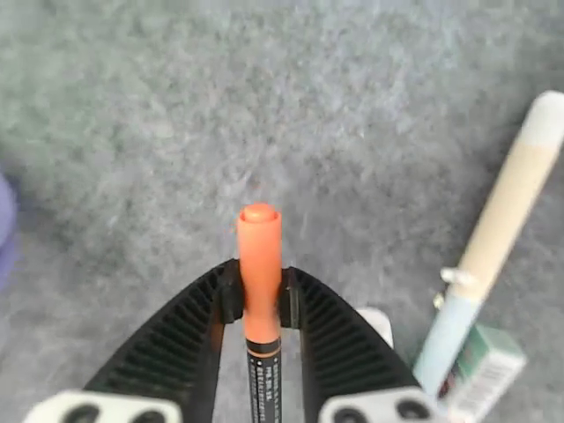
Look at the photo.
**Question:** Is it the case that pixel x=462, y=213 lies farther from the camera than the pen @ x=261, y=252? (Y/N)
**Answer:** Y

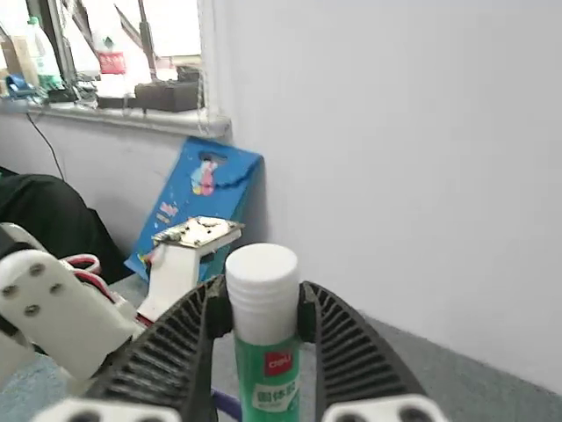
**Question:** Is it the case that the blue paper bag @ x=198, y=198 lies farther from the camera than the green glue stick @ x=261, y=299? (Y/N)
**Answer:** Y

